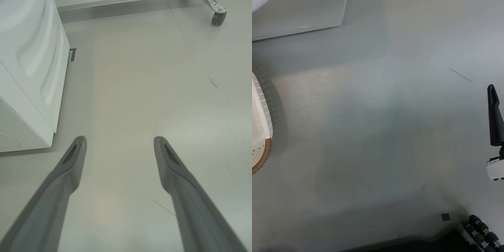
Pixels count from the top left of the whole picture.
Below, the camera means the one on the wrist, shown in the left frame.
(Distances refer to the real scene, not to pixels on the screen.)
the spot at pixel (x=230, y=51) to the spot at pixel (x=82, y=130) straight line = 60.0 cm
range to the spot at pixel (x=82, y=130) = 48.7 cm
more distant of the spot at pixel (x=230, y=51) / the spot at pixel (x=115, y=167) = the spot at pixel (x=230, y=51)
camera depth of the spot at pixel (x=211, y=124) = 47.3 cm
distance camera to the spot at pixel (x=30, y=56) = 37.1 cm
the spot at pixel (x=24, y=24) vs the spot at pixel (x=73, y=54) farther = the spot at pixel (x=73, y=54)
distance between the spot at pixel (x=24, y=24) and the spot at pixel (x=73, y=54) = 37.9 cm
